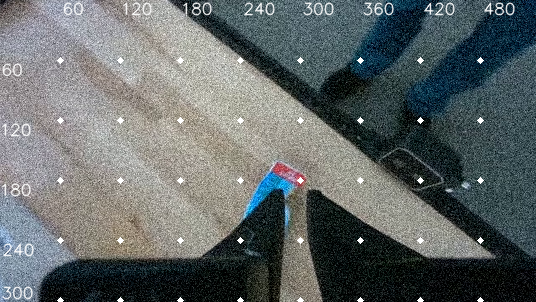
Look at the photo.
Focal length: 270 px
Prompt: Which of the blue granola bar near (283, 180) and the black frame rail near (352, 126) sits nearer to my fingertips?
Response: the blue granola bar

